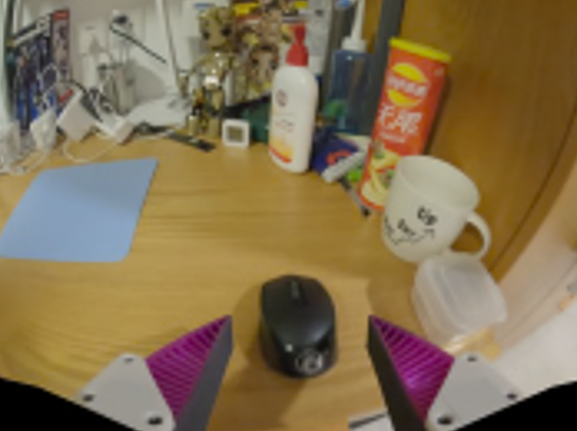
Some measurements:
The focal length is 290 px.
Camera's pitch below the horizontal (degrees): 42
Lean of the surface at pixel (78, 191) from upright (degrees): 90
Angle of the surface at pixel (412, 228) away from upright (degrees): 4
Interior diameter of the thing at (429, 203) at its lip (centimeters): 8.5
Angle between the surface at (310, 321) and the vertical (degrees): 84
